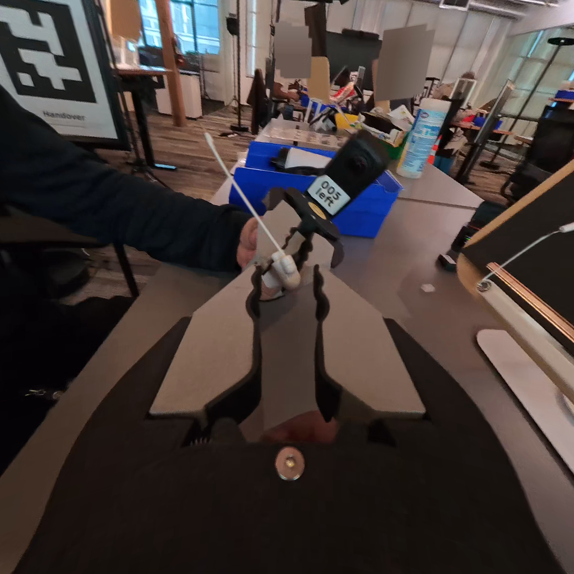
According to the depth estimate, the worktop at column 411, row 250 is 47.4 centimetres from the camera.
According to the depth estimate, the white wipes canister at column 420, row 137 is 78.6 centimetres from the camera.
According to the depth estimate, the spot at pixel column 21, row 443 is 29.5 centimetres from the camera.
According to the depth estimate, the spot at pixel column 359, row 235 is 48.9 centimetres from the camera.
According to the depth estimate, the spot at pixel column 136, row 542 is 4.0 centimetres from the camera.
